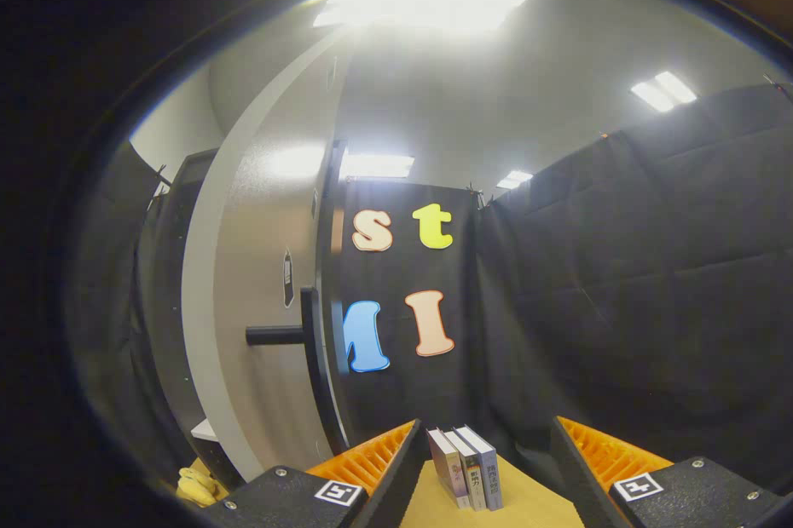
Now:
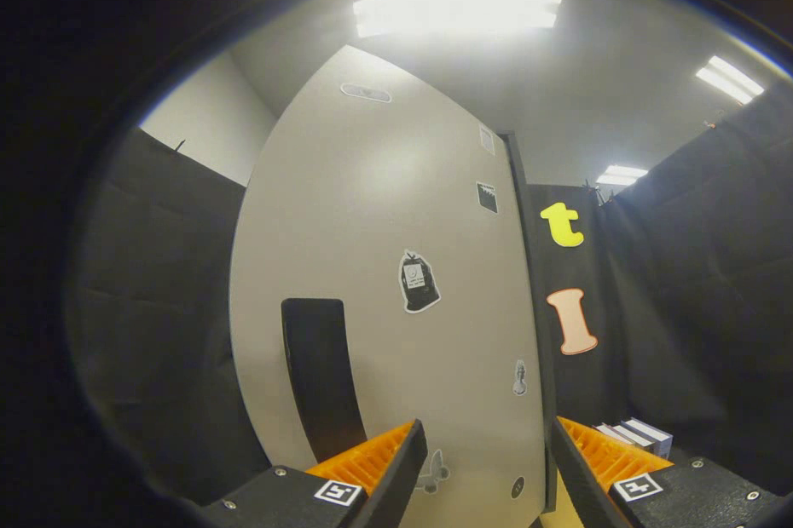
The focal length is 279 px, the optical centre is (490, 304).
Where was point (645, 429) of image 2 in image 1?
[471, 438]
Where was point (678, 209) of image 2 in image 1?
[548, 218]
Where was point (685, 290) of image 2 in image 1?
[543, 298]
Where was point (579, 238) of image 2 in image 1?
[448, 240]
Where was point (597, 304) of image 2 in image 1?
[457, 307]
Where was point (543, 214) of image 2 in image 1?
[415, 214]
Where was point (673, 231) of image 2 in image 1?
[539, 239]
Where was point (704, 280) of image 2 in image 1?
[564, 289]
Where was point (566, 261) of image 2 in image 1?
[431, 262]
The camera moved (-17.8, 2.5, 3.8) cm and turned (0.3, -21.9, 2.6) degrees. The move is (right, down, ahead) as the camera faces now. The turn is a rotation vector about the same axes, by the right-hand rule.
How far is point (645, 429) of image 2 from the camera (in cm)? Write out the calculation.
In image 1: (471, 438)
Lens distortion: too large to triangulate
Depth ≈ 54.4 cm
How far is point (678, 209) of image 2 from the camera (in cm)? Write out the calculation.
In image 1: (548, 218)
Lens distortion: too large to triangulate
Depth ≈ 100.3 cm
